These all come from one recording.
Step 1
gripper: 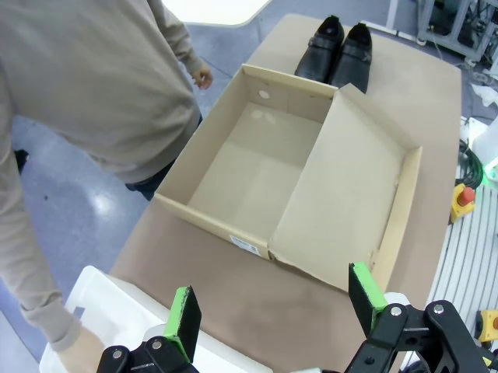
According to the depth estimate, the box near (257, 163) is 58.0 cm from the camera.
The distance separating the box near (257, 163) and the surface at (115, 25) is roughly 39.0 cm.
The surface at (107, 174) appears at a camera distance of 169.1 cm.
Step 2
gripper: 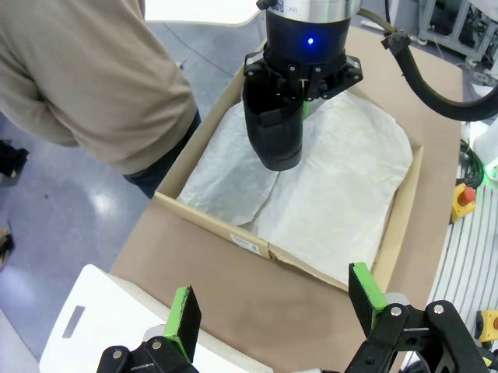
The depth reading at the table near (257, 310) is 47.5 cm.
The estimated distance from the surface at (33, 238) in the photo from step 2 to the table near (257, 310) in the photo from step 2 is 197.2 cm.
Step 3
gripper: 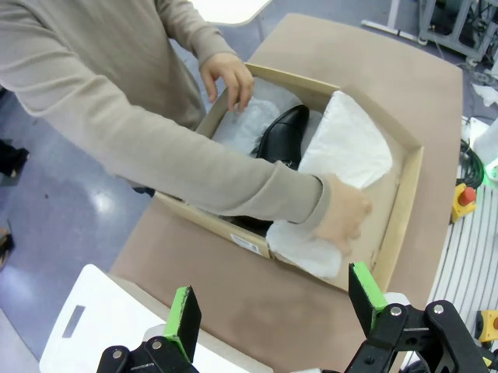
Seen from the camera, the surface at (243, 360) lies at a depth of 37.7 cm.
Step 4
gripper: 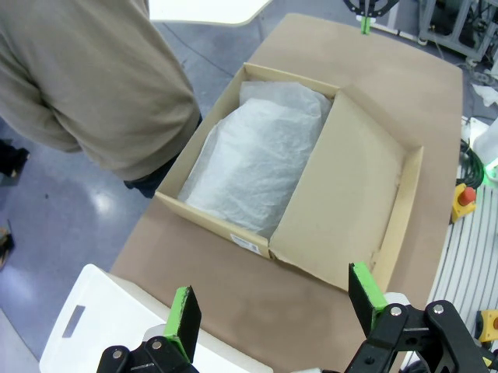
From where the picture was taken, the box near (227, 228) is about 40.7 cm away.
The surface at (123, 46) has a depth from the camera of 43.2 cm.
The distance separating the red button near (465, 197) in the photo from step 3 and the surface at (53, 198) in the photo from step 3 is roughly 228.5 cm.
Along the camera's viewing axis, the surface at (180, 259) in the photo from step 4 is 52.4 cm out.
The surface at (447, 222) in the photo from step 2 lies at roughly 48.2 cm from the camera.
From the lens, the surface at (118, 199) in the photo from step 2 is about 161.8 cm away.
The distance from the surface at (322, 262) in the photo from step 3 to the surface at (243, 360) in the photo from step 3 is 19.1 cm.
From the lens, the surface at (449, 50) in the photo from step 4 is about 183.9 cm away.
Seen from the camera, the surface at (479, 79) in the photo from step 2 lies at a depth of 164.1 cm.
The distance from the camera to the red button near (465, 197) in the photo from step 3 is 54.0 cm.
